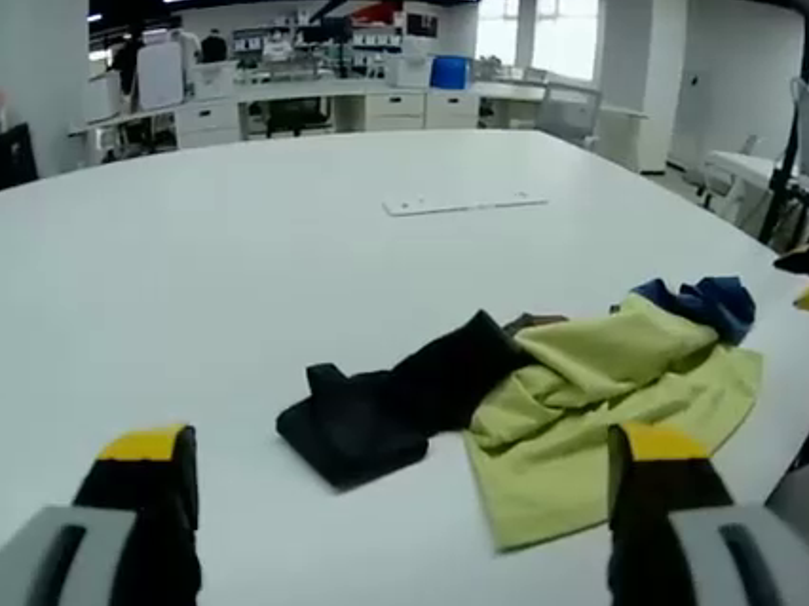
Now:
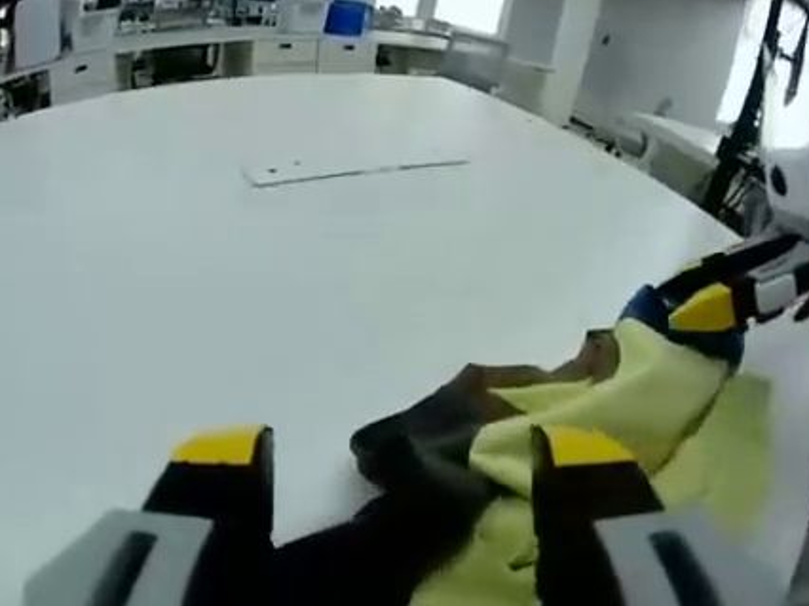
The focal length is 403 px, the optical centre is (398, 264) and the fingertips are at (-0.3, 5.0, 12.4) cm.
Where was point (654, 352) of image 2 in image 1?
[641, 307]
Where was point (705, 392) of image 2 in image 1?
[687, 342]
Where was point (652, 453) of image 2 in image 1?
[635, 369]
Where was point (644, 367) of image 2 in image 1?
[630, 312]
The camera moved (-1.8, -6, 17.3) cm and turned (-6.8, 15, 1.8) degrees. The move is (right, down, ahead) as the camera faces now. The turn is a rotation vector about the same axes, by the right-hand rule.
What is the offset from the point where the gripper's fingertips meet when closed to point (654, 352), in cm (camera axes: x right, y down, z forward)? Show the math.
Same point in image 1: (641, 307)
Lens distortion: noticeable, but triangulation still works here
Corrected for the turn = (641, 307) rotated by (6.8, -15, -1.8) degrees = (514, 251)
Disparity in x = 514 − 654 = -140 px
Pixels from centre = 514 − 398 = 116 px
Depth = (focal length × move right − pixels from centre × move ahead) ÷ disparity = (403 × (-1.8) − 116 × 17.3) ÷ (-140) = (-725.4 − 2006.8) ÷ (-140) = -2732.2 ÷ (-140) = 19.5 cm
Right of the camera ≈ 14.8 cm
Down from the camera ≈ 5.1 cm
Offset = (right, down, depth) − fingertips = (14.8, 5.1, 19.5) − (-0.3, 5.0, 12.4) = (15.1, 0.1, 7.1) cm
Would closing now pinch that exact spot? no
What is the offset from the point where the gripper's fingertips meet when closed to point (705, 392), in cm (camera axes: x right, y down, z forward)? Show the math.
Same point in image 1: (687, 342)
Lens distortion: noticeable, but triangulation still works here
Corrected for the turn = (687, 342) rotated by (6.8, -15, -1.8) degrees = (548, 280)
Disparity in x = 548 − 705 = -157 px
Pixels from centre = 548 − 398 = 150 px
Depth = (focal length × move right − pixels from centre × move ahead) ÷ disparity = (403 × (-1.8) − 150 × 17.3) ÷ (-157) = (-725.4 − 2595) ÷ (-157) = -3320.4 ÷ (-157) = 21.1 cm
Right of the camera ≈ 21.6 cm
Down from the camera ≈ 9.0 cm
Offset = (right, down, depth) − fingertips = (21.6, 9.0, 21.1) − (-0.3, 5.0, 12.4) = (21.9, 4.0, 8.7) cm
Would closing now pinch that exact spot? no
